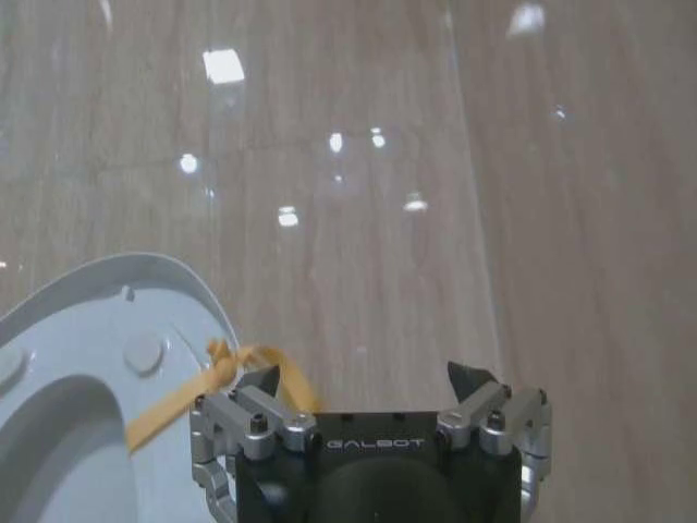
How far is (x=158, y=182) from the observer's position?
0.642m

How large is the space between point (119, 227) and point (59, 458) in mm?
386

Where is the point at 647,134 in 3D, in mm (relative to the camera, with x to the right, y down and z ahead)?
(213, -71, 248)

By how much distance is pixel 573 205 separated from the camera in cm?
34.0

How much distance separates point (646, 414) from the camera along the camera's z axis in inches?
10.43

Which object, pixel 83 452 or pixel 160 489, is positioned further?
pixel 83 452

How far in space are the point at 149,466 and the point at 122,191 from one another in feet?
1.660

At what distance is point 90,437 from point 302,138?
466 mm

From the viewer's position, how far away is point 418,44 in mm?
683

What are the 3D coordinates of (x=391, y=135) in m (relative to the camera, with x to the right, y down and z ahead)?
(0.076, -0.180, 0.643)

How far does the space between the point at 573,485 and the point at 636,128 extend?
27.6 cm

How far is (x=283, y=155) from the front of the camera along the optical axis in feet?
2.116

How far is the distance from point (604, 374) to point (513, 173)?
0.749ft

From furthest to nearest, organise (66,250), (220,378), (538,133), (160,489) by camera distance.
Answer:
1. (66,250)
2. (538,133)
3. (220,378)
4. (160,489)

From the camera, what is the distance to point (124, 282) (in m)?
0.386

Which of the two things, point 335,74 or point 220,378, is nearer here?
point 220,378

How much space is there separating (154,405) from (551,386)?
0.412 meters

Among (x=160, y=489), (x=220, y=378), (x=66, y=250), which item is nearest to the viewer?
(x=160, y=489)

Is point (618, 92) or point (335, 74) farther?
point (335, 74)

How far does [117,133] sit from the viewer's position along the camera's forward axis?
66.5 cm

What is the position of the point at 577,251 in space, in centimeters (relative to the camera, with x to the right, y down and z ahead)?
(22.2, -1.1, 33.9)

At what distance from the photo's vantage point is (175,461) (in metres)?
0.268

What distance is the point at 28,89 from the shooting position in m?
0.692
